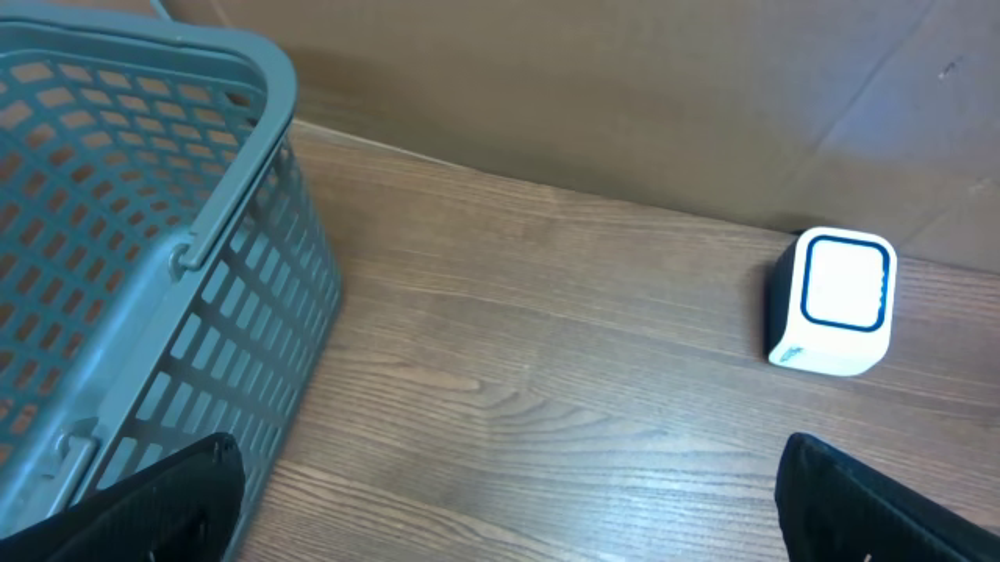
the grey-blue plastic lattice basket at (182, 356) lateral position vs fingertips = left: 18.6 centimetres
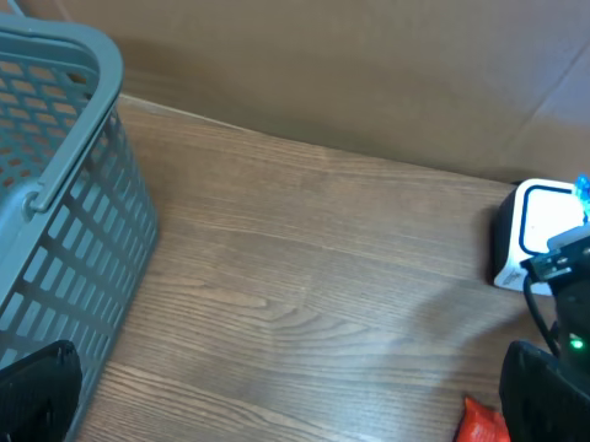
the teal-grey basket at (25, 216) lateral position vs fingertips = left: 18.2 centimetres
